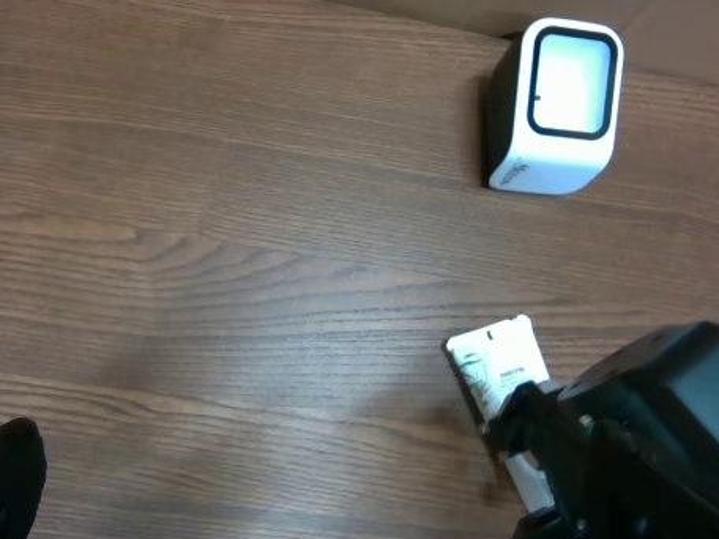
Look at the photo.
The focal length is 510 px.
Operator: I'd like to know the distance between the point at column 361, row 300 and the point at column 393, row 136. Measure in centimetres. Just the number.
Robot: 15.5
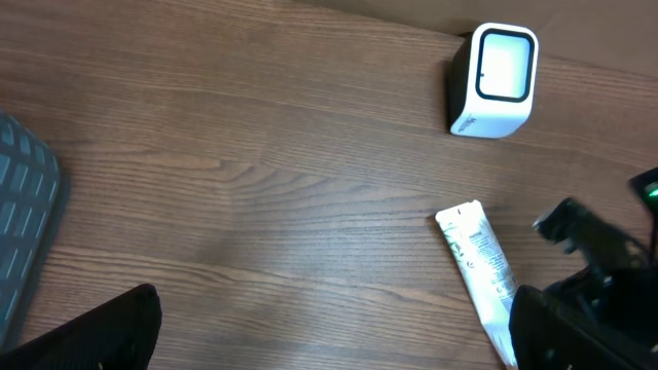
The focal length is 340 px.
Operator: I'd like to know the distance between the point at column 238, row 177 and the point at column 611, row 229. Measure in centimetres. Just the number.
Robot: 37.6
